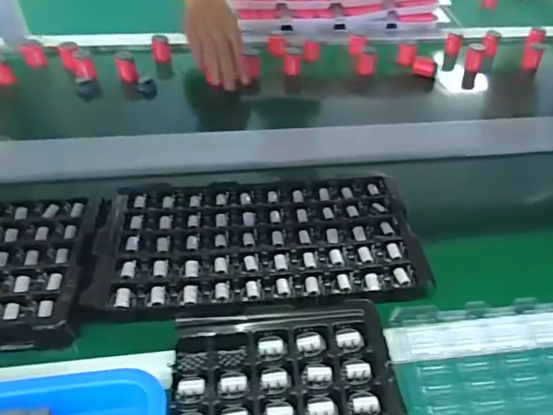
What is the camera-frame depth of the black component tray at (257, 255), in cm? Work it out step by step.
Edges: (80, 299), (431, 269)
True size across the line of sight: about 40.3 cm
Size in the image = sqrt((431 - 80)^2 + (299 - 269)^2) = 352 px
Focal length: about 510 px
Distance from the camera = focal length * true size / size in the image = 510 * 40.3 / 352 = 58.4 cm
